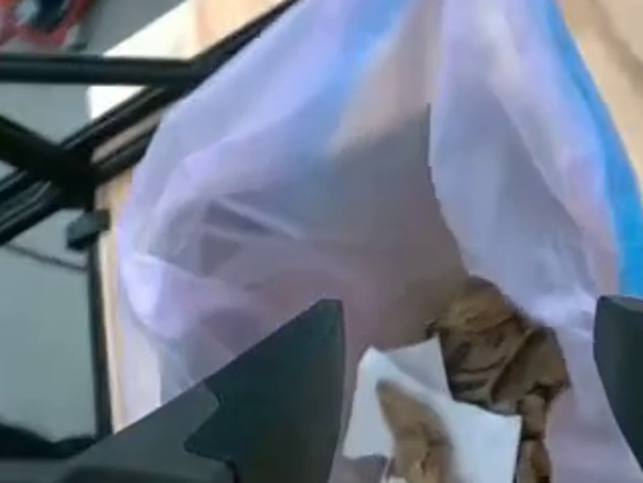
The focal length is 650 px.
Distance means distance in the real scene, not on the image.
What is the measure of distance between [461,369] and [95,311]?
16.88 inches

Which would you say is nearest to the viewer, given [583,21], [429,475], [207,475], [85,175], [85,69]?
[207,475]

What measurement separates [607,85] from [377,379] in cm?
29.0

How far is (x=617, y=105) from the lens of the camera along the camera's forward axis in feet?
1.543

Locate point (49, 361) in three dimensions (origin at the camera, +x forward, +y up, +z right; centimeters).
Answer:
(189.5, -32.6, -73.3)

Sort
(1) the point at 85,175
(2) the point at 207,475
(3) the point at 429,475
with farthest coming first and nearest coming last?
(1) the point at 85,175, (3) the point at 429,475, (2) the point at 207,475

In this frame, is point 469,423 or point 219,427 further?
point 469,423

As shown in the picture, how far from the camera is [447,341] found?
409mm

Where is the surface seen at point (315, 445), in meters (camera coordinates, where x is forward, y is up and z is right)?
(0.085, -0.026, 0.000)

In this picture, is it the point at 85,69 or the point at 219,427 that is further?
the point at 85,69

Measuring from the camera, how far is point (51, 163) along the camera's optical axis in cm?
70.4

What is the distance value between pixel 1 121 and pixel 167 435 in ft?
2.188

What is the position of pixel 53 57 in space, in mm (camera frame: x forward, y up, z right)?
(600, 164, -235)

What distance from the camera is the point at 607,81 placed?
48.1cm

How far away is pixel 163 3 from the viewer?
2116 mm

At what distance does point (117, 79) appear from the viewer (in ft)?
2.030

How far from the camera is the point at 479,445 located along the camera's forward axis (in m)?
0.373

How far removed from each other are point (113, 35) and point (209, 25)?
5.237 feet

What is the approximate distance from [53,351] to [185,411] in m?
1.983

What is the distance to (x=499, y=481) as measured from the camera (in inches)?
14.36

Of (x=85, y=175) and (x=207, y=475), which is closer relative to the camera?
(x=207, y=475)

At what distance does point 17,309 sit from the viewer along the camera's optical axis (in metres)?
2.041

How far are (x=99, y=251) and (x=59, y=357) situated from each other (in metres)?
1.290
